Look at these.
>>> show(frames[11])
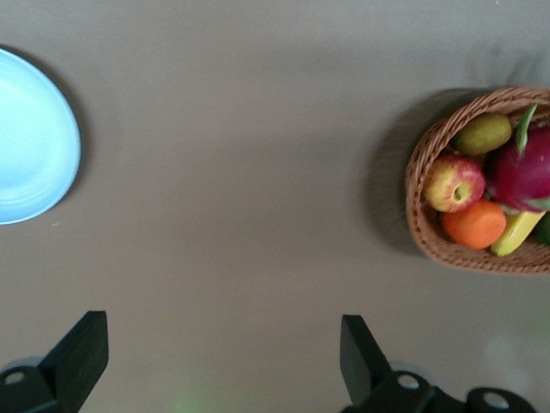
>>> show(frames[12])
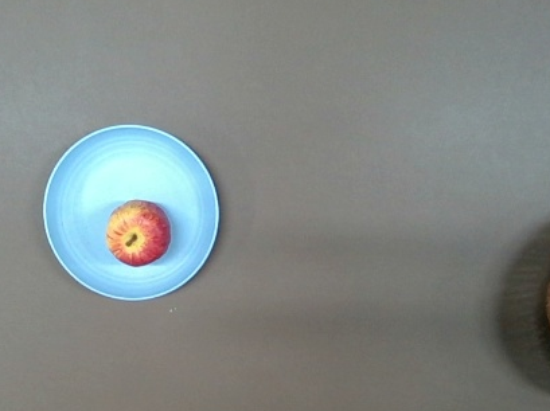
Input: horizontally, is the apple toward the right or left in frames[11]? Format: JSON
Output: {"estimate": "right"}
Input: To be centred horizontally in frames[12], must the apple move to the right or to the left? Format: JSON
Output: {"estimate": "right"}
